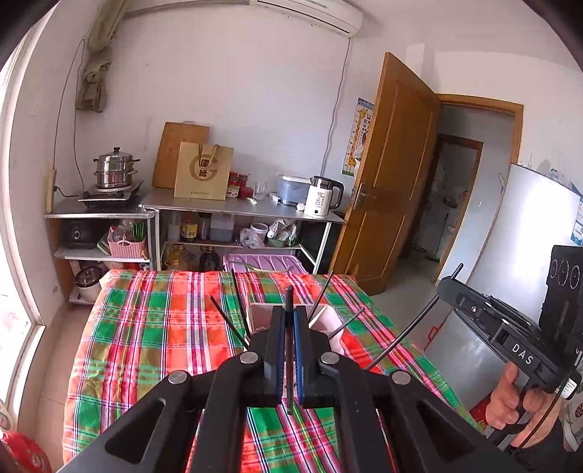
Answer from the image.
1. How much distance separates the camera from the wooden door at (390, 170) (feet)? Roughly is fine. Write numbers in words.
five feet
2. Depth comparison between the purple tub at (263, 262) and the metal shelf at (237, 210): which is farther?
the purple tub
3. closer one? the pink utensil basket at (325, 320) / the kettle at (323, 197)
the pink utensil basket
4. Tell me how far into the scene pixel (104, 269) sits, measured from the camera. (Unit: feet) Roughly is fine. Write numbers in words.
four feet
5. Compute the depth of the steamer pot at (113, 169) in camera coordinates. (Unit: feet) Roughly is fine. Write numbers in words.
three feet
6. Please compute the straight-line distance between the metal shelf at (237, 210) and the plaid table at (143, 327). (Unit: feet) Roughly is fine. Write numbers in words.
three feet
